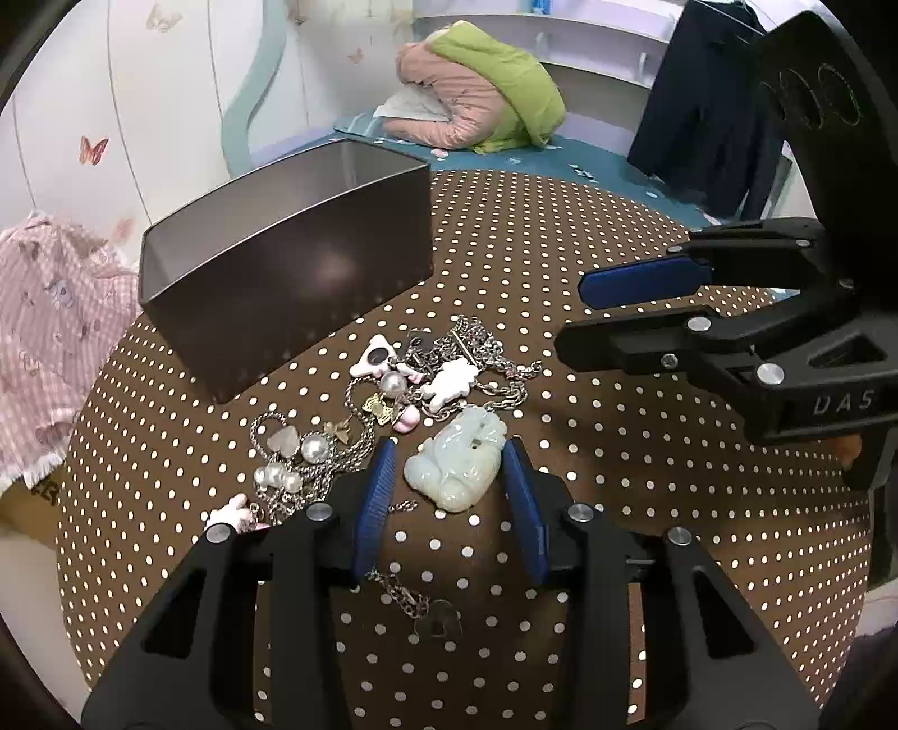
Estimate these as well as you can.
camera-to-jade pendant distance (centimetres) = 11.6
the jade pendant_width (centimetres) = 2.7
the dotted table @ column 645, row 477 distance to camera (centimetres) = 12.0
